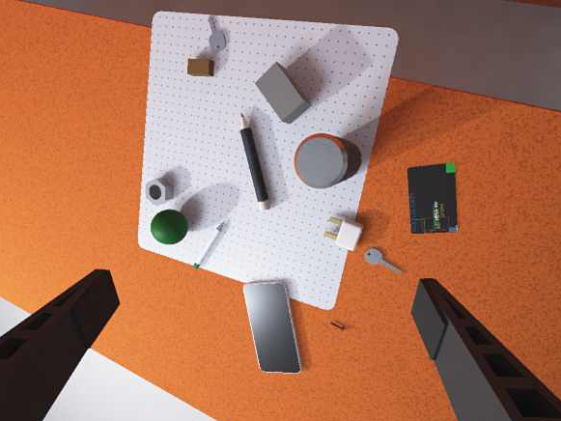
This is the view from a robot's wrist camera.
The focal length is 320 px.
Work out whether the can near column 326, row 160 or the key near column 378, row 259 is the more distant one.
the key
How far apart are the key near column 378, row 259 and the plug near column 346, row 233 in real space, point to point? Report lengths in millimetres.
about 57 mm
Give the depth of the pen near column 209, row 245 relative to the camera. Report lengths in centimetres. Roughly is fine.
about 51 cm
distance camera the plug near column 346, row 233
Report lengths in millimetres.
about 424 mm
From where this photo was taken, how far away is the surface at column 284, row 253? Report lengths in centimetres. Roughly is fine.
about 48 cm
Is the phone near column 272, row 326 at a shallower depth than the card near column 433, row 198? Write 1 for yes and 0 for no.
0
